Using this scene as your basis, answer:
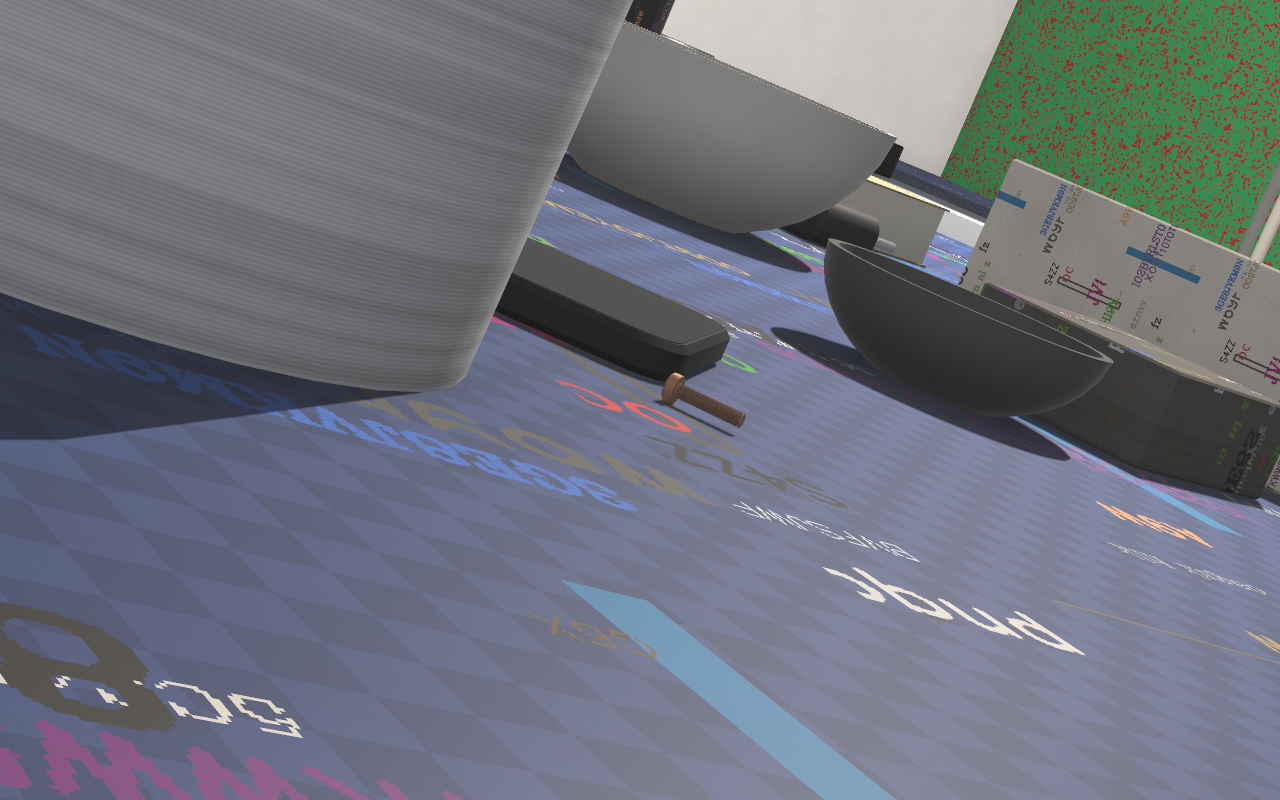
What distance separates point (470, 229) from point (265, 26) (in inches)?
2.11

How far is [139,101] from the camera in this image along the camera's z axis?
1.052 feet

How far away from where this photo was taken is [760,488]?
418 mm

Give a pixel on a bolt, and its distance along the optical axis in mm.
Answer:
(699, 401), 465 mm

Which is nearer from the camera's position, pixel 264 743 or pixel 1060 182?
pixel 264 743

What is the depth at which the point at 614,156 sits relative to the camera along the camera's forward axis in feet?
2.999

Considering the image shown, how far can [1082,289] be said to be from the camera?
85.5 centimetres

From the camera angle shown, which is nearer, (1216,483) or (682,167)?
(1216,483)

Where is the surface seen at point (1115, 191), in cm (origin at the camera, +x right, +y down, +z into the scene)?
(70.2, -30.8, 368.3)

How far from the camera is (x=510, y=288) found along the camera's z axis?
1.602 ft

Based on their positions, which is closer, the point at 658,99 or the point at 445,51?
the point at 445,51

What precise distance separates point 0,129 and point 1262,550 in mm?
411

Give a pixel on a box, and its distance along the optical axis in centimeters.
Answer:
(1161, 408), 71.0 centimeters

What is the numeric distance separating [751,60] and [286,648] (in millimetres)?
3549

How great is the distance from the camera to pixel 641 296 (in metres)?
0.543

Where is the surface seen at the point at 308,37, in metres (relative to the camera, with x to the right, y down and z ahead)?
(-0.044, -0.048, 0.328)

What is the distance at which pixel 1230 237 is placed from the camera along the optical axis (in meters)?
3.487

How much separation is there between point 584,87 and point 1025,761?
0.133 metres

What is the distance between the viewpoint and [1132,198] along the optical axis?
3.652 meters
